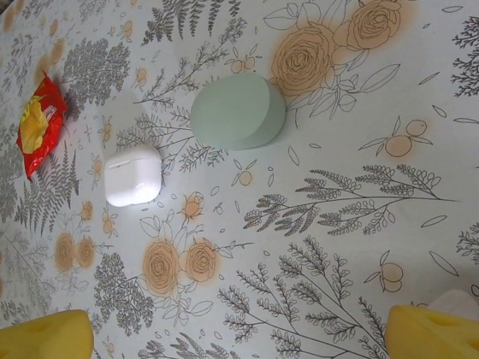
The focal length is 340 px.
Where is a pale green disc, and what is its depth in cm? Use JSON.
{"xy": [240, 109], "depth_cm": 18.9}
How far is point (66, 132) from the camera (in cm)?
36.1
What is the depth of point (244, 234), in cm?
20.8
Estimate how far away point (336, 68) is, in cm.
18.2
